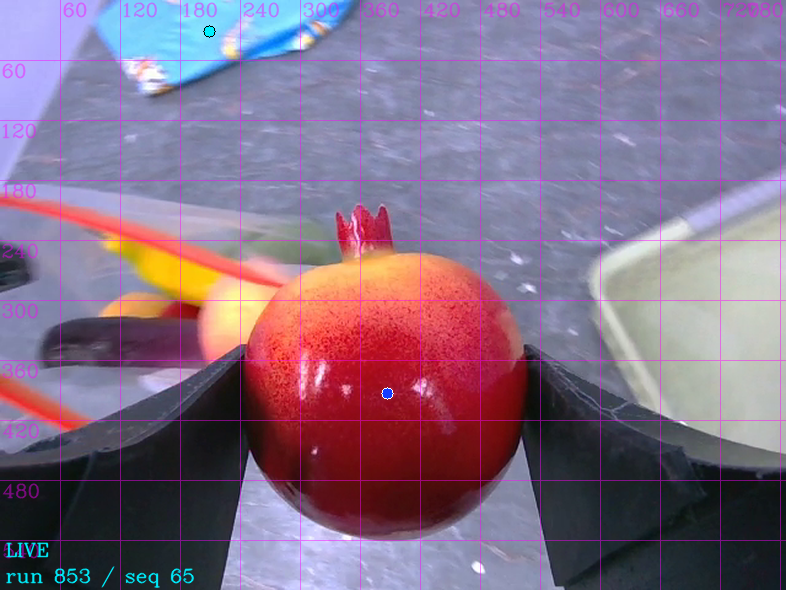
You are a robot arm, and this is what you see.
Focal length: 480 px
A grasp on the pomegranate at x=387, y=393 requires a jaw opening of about 3 in.
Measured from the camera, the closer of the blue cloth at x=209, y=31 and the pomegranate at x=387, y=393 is the pomegranate.
